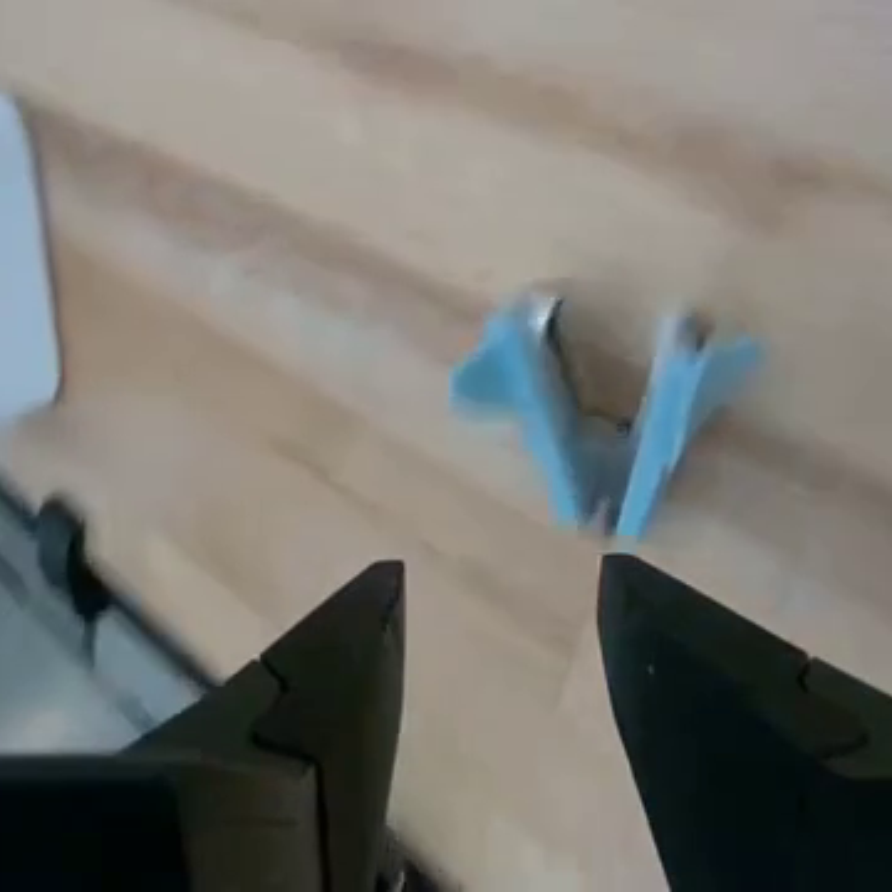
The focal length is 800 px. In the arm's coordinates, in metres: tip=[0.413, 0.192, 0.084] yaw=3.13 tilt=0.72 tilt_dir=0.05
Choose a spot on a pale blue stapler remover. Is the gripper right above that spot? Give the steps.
Pale blue stapler remover: pixel (603, 462)
Going straight down, the gripper lands at: (688, 455)
Gap right in the picture ≈ -0.021 m
Gap up in the picture ≈ -0.009 m
Picture right, in the arm's axes = (cos(yaw), sin(yaw)) = (cos(3.13), sin(3.13)) = (-1.000, 0.012)
Picture up, in the arm's axes = (-sin(yaw), cos(yaw)) = (-0.012, -1.000)
Move = gap right * picture right + gap up * picture up = -0.021 * (-1.000, 0.012) + (-0.009) * (-0.012, -1.000) = (0.021, 0.009) m
Goal = tip + move = (0.413, 0.192) + (0.021, 0.009) = (0.434, 0.201) m
Length of the move = sqrt(0.021^2 + 0.009^2) = 0.023 m
Lined up (within 0.02 m)? 0.023 >= 0.02, so no
